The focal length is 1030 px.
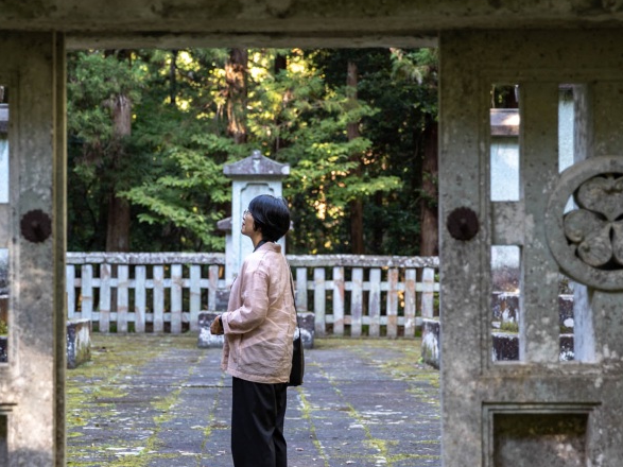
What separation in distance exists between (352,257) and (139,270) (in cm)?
352

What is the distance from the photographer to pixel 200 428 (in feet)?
26.7

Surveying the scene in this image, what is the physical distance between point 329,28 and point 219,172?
668 inches

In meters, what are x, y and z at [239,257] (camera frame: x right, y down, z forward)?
(-1.06, 0.35, 15.05)

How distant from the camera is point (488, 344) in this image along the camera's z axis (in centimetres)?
338

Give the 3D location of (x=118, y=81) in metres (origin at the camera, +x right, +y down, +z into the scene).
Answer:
(-3.77, -2.97, 20.02)

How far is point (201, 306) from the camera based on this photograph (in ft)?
60.0

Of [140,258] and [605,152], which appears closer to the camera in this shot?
[605,152]

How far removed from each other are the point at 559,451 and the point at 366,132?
2114 cm

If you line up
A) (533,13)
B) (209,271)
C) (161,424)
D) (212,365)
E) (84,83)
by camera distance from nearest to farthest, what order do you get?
(533,13) → (161,424) → (212,365) → (209,271) → (84,83)

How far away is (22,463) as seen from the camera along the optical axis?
3237 millimetres

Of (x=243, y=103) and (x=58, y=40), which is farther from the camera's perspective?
(x=243, y=103)

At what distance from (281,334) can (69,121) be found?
51.8ft

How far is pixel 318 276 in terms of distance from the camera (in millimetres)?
16597

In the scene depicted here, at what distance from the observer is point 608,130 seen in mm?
3401

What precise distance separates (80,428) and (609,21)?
5.87 metres

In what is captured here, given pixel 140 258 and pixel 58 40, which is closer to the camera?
pixel 58 40

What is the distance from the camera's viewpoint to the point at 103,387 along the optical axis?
34.0 feet

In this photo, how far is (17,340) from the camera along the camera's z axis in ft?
10.6

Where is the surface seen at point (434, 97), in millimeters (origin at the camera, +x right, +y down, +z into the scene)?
(2694, -2994, 23057)

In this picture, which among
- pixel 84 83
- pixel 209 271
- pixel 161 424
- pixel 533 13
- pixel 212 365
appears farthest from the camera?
pixel 84 83

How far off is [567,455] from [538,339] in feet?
1.33

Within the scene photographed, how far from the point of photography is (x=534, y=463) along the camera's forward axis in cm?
344
